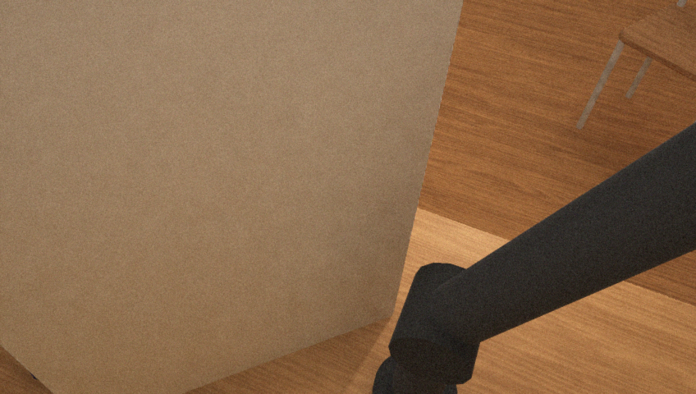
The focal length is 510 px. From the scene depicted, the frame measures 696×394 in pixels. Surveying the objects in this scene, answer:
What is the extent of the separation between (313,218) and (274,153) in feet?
0.307

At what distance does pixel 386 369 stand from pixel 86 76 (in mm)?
438

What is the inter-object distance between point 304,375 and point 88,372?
0.765 feet

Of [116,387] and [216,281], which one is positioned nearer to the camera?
[216,281]

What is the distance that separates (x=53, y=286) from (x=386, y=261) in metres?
0.310

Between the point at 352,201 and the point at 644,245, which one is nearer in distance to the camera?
the point at 644,245

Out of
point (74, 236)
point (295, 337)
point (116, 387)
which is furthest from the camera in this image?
point (295, 337)

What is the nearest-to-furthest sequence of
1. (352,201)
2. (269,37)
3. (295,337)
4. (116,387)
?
(269,37) → (352,201) → (116,387) → (295,337)

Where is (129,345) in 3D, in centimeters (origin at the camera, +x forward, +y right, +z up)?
(47.1, -20.2, -13.7)

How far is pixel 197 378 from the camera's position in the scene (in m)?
0.572

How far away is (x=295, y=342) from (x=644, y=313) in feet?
1.509

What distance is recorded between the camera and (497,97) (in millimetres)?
2362

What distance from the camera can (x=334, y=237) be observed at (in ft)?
1.559

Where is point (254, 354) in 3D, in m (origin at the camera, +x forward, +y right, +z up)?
(0.583, -0.107, -0.179)

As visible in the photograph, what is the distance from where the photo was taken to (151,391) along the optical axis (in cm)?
55.2

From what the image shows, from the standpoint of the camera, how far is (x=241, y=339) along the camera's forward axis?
21.51 inches

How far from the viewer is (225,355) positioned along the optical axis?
559 millimetres

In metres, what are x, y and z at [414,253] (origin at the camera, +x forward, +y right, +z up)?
(0.723, 0.093, -0.080)

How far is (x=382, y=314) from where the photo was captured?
645 millimetres

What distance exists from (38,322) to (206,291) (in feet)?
0.423

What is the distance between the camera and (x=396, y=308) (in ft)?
2.183

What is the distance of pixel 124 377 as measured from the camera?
50.8cm
